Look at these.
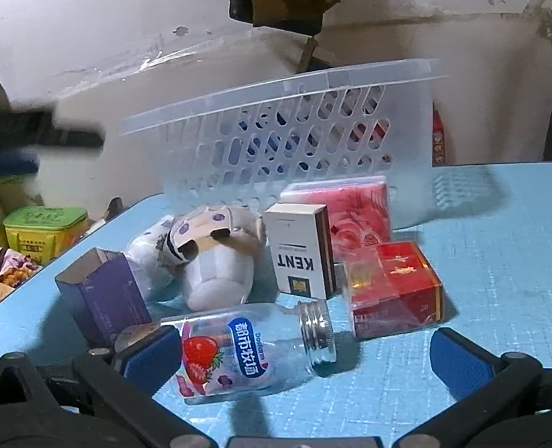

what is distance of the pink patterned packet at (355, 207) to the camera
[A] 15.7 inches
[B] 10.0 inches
B
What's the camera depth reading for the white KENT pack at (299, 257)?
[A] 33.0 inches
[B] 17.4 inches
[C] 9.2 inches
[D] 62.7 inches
C
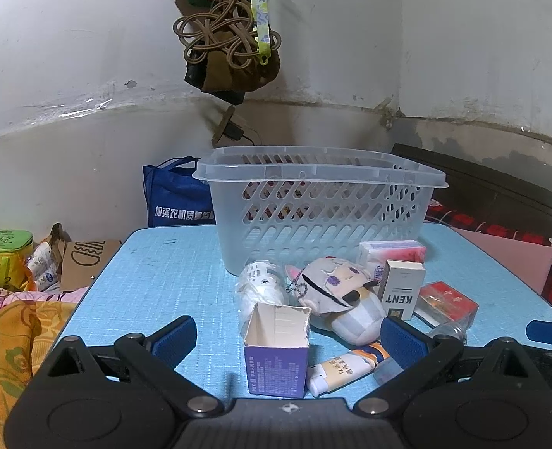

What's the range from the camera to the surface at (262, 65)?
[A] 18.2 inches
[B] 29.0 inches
B
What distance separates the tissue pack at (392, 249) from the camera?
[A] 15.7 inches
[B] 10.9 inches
B
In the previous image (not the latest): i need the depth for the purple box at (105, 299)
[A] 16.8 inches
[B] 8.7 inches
B
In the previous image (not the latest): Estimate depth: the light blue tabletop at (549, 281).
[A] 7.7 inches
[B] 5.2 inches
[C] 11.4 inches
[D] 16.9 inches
A
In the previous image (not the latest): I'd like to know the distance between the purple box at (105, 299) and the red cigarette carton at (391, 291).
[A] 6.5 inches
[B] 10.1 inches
A
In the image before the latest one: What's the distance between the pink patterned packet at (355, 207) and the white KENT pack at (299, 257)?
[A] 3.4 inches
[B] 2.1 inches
B
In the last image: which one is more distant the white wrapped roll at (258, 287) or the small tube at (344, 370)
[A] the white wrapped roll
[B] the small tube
A
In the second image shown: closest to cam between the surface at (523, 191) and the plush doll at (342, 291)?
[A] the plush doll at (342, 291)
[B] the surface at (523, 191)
A
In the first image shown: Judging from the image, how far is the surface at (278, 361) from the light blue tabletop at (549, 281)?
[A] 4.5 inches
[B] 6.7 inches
B
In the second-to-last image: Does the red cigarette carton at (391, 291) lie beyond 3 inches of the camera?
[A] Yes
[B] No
A
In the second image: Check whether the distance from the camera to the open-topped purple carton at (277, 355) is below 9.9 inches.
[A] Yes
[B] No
A
